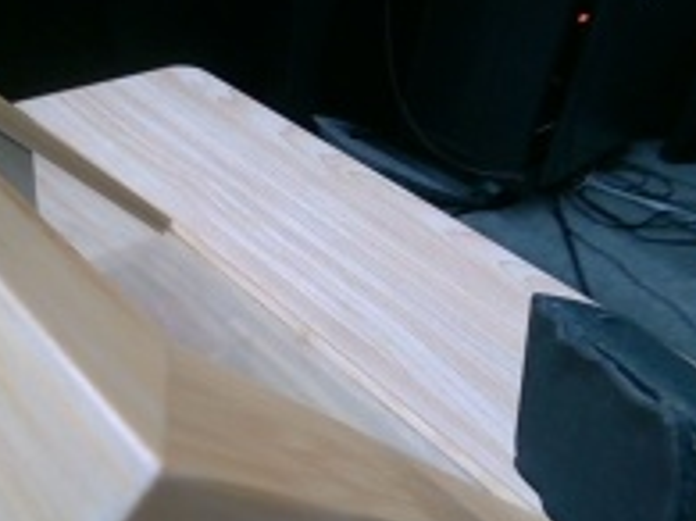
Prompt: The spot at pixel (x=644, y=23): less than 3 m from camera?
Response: yes

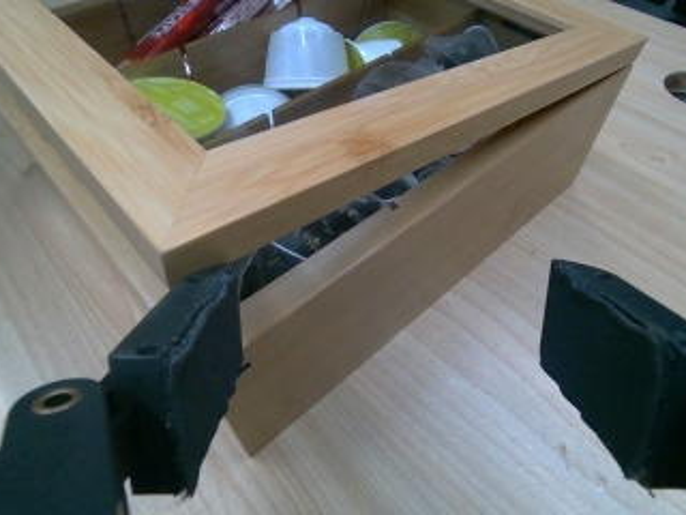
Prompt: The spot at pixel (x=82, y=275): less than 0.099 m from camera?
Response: no

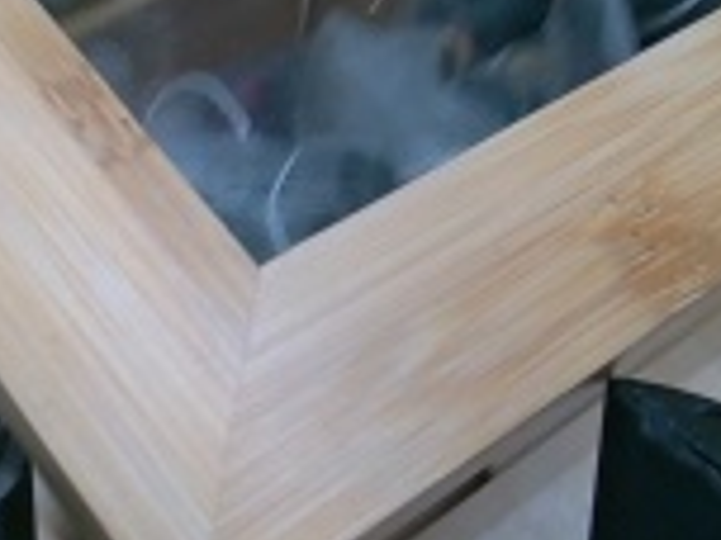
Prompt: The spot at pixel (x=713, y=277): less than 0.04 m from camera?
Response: no

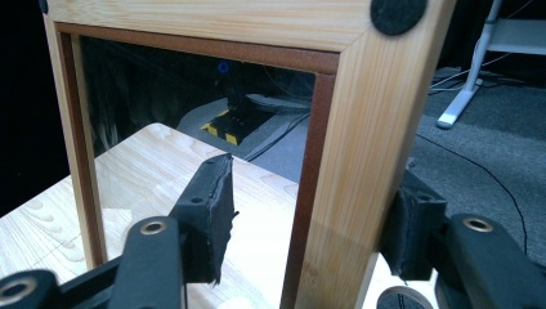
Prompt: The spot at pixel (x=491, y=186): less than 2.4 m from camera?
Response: yes

